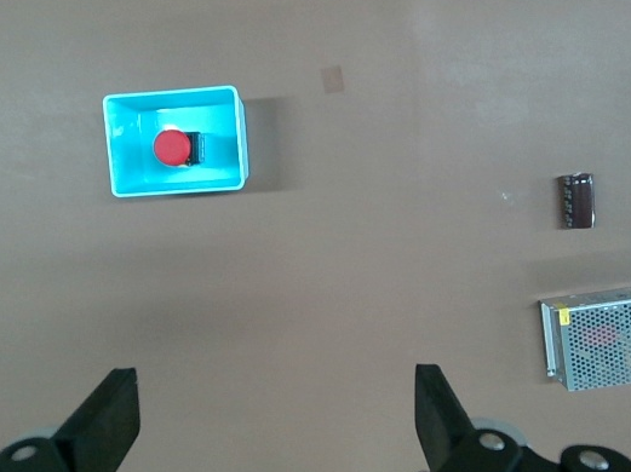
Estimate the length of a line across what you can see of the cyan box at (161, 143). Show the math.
Actual span ≈ 15.0 cm
Edge pixels: (107, 147), (246, 137)
Span in pixels = sqrt((246 - 107)^2 + (147 - 137)^2) = 139 px
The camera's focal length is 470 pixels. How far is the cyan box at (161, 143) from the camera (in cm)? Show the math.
Depth = focal length * actual span / span in pixels = 470 * 15.0 / 139 = 50.7 cm
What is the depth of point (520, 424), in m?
0.578
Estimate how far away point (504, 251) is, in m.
0.560
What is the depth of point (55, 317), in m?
0.592
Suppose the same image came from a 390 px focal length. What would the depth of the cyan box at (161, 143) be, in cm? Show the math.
Depth = focal length * actual span / span in pixels = 390 * 15.0 / 139 = 42.1 cm
